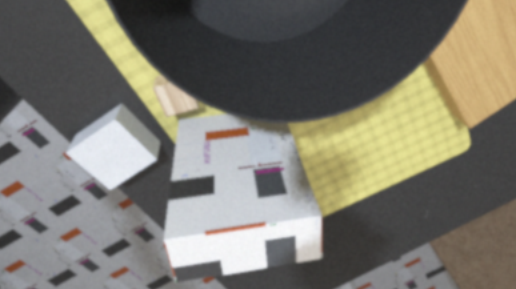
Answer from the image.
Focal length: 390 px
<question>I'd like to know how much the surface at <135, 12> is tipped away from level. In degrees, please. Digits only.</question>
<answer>89</answer>
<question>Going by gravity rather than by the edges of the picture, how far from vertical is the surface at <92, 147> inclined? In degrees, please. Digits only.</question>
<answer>90</answer>
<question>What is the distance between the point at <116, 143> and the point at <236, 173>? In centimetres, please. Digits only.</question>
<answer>9.6</answer>
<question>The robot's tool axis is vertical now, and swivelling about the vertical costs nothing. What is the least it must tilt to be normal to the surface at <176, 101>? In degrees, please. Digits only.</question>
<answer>0</answer>
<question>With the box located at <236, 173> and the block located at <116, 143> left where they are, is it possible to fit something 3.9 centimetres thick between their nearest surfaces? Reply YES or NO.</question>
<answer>NO</answer>
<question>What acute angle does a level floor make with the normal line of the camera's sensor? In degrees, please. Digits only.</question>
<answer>58</answer>
